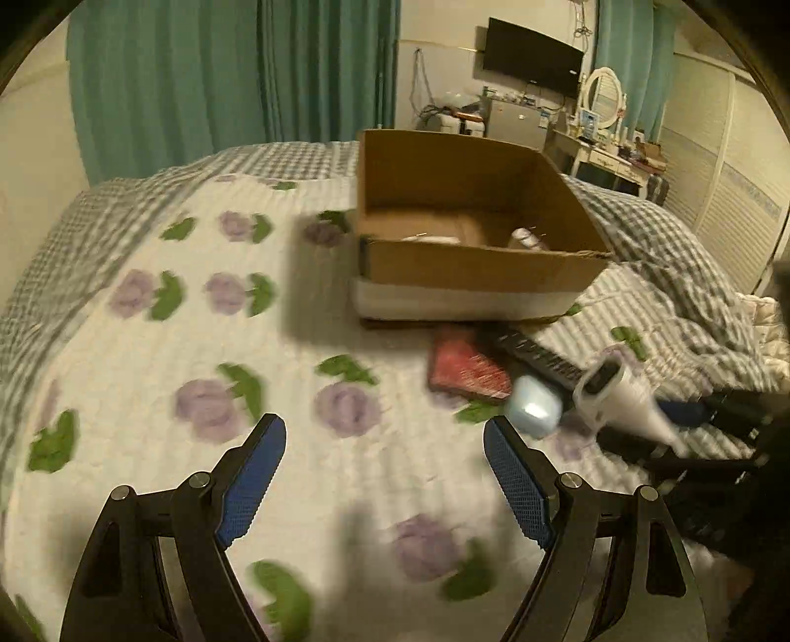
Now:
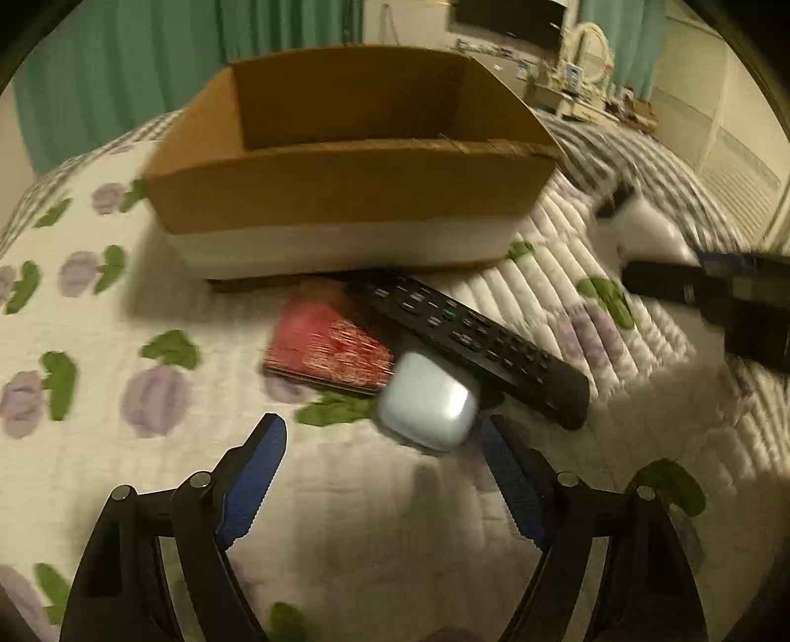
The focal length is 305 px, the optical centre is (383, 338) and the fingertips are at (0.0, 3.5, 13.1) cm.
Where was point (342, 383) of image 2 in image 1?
[484, 396]
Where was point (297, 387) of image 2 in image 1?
[455, 398]
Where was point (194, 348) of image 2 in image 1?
[366, 370]
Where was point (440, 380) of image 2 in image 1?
[540, 393]
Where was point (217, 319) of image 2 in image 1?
[376, 348]
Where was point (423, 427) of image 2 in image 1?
[533, 423]
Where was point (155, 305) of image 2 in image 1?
[317, 332]
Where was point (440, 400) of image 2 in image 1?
[542, 405]
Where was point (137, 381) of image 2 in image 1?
[323, 394]
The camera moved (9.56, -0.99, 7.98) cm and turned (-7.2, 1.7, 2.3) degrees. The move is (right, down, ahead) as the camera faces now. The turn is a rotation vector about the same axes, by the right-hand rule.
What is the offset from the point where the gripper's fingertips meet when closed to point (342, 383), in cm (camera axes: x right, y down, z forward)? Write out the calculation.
In image 1: (484, 396)
Lens distortion: small
With the camera's turn undone = (484, 396) rotated by (7.2, -1.7, -2.3) degrees = (474, 353)
Disparity in x = 474 − 342 = 132 px
Pixels from centre = 474 − 383 = 91 px
Depth = (focal length × move right − pixels from centre × move ahead) ÷ disparity = (305 × 9.56 − 91 × 7.98) ÷ 132 = (2915.8 − 726.18) ÷ 132 = 2189.62 ÷ 132 = 16.6 cm
Right of the camera = (x − centre x) × depth ÷ focal length = (342 − 383) × 16.6 ÷ 305 = -2.2 cm
Down from the camera = (y − centre y) × depth ÷ focal length = (383 − 338) × 16.6 ÷ 305 = 2.4 cm
Offset = (right, down, depth) − fingertips = (-2.2, 2.4, 16.6) − (0.0, 3.5, 13.1) = (-2.2, -1.1, 3.5) cm
Between the fingers? no
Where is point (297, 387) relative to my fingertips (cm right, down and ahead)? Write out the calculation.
In image 1: (455, 398)
Lens distortion: small
With the camera's turn undone = (455, 398) rotated by (7.2, -1.7, -2.3) degrees = (446, 356)
Disparity in x = 446 − 297 = 149 px
Pixels from centre = 446 − 383 = 63 px
Depth = (focal length × move right − pixels from centre × move ahead) ÷ disparity = (305 × 9.56 − 63 × 7.98) ÷ 149 = (2915.8 − 502.74) ÷ 149 = 2413.06 ÷ 149 = 16.2 cm
Right of the camera ≈ -4.7 cm
Down from the camera ≈ 2.7 cm
Offset = (right, down, depth) − fingertips = (-4.7, 2.7, 16.2) − (0.0, 3.5, 13.1) = (-4.7, -0.8, 3.1) cm
Between the fingers? no
